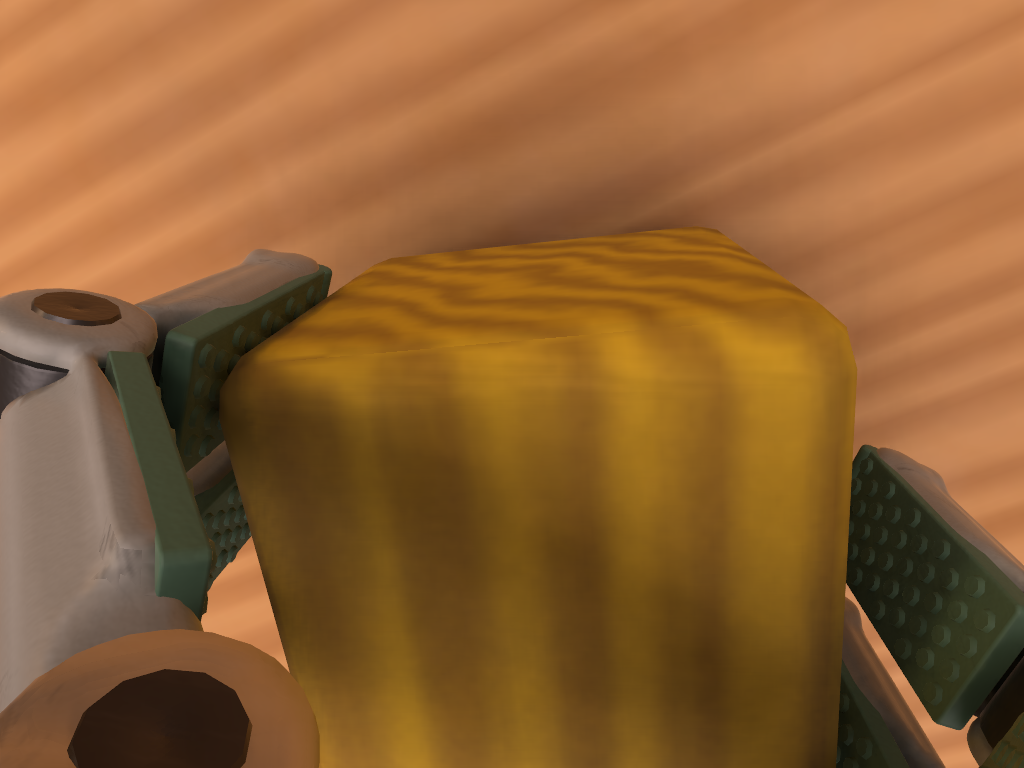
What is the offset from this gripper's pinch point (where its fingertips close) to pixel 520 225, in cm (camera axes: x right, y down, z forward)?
(-0.6, -5.6, 3.2)

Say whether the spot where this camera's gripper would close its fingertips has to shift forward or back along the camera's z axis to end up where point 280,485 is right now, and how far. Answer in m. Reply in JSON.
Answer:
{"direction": "back", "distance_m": 0.040}

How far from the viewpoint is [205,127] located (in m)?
0.16

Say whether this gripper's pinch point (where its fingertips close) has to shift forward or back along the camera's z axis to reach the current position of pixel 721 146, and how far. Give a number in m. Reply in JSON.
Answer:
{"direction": "forward", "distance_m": 0.022}

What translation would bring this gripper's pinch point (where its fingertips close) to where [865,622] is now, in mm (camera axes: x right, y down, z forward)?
(87, 45, 60)

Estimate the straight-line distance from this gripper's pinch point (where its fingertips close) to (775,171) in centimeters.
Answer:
8.5

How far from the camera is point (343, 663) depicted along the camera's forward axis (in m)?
0.10

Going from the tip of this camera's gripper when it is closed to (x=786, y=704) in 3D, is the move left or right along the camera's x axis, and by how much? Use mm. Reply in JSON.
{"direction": "right", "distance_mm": 28}

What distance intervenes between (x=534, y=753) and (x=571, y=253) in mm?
82

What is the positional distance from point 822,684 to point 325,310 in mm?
87

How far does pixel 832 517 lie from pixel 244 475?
0.238ft

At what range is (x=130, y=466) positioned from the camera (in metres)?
0.06

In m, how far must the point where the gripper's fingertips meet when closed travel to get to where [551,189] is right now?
0.07

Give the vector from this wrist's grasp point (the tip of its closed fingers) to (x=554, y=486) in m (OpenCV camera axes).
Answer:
(-0.003, -0.007, -0.044)

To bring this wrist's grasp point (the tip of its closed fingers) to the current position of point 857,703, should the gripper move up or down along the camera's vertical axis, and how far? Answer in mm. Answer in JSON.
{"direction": "down", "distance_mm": 30}

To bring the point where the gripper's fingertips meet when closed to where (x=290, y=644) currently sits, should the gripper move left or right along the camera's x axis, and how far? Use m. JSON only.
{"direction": "left", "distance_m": 0.039}

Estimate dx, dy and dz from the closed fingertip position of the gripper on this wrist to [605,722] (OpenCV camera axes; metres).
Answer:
(0.005, 0.027, -0.032)

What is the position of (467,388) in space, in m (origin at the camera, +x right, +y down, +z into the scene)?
(-0.005, 0.001, 0.081)

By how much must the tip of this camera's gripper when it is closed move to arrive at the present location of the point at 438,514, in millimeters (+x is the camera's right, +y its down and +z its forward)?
(-17, -3, -41)

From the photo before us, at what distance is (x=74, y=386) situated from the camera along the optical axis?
0.221ft
